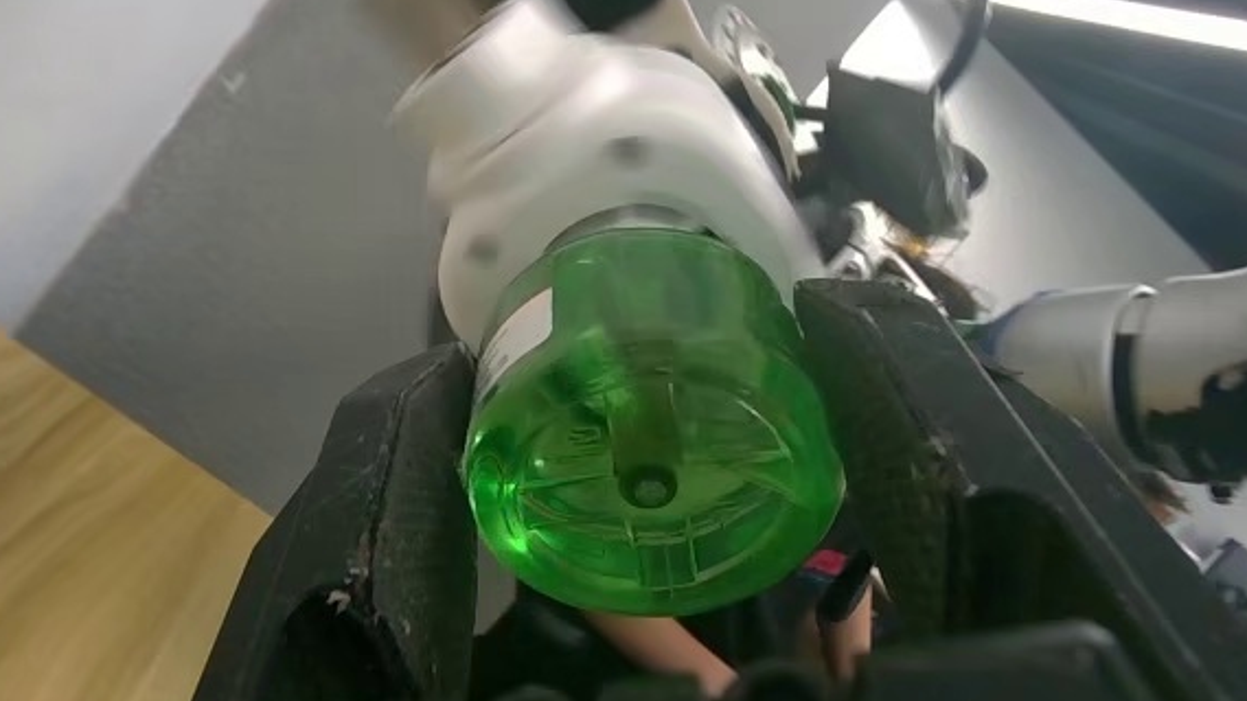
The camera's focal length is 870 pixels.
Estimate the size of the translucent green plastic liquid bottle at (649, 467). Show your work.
True size ~ 4.8 cm
Opposite edges: (574, 240), (698, 612)
Apparent size = sqrt((698 - 574)**2 + (612 - 240)**2) = 392 px
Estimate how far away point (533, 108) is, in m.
0.133
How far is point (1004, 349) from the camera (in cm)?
33.2
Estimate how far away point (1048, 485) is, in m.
0.063
